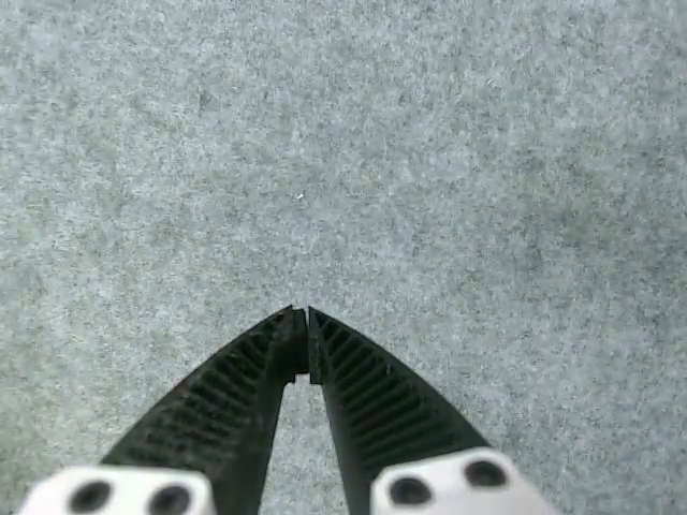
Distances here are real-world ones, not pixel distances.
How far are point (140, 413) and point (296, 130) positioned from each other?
0.551 ft

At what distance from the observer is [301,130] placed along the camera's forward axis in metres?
0.237

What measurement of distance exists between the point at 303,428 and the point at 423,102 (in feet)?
0.562

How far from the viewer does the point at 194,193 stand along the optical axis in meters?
0.246

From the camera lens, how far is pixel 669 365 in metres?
0.227

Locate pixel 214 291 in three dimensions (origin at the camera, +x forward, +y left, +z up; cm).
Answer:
(24.8, 6.3, -2.1)

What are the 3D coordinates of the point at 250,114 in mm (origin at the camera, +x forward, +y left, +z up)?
(239, 42, 67)

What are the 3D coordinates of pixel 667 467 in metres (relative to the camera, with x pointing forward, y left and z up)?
(0.230, -0.156, -0.103)

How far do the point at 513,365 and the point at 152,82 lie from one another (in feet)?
0.736

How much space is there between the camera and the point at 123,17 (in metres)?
0.242

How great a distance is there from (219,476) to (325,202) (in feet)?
0.564

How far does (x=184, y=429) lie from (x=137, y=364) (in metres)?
0.185

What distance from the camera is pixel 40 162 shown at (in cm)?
25.3

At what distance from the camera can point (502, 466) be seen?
0.077 metres

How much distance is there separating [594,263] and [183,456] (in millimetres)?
207

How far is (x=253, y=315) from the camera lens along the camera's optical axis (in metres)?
0.247

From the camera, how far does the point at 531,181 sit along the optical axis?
22.7cm

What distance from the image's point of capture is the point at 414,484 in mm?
75
